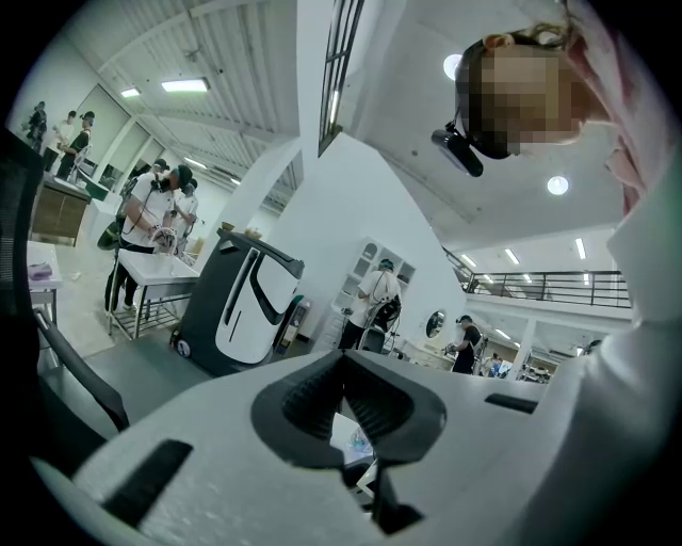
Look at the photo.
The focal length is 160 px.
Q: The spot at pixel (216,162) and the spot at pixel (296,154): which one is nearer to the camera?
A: spot at pixel (296,154)
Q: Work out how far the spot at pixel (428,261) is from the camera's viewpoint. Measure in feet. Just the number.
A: 9
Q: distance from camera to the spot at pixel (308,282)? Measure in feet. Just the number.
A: 7
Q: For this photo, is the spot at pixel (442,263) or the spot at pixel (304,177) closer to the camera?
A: spot at pixel (304,177)
